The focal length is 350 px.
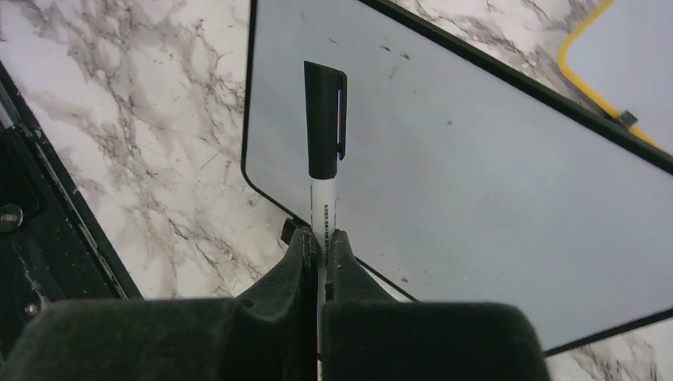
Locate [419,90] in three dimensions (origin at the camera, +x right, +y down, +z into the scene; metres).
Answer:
(0.044, -0.055, 0.185)

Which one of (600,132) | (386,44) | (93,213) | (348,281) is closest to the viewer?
(348,281)

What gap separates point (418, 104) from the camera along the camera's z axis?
19.1 centimetres

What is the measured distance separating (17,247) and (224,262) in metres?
0.230

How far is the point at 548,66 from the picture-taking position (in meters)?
0.358

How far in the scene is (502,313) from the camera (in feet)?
0.115

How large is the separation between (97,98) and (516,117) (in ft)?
1.409

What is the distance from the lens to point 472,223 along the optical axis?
22.1cm

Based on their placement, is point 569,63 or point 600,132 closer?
point 600,132

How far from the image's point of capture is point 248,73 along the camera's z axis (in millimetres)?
246

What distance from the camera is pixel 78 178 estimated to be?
0.375 m

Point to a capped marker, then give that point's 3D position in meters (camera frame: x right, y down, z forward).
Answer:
(324, 119), at (-0.005, -0.026, 0.121)

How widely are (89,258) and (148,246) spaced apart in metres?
0.066

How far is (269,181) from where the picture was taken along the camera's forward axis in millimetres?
316

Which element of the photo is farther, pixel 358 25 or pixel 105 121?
pixel 105 121

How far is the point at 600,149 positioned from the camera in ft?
0.508

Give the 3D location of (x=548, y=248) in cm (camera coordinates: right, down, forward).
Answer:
(12.3, 3.2, 20.1)

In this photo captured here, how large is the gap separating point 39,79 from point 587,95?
0.594 m
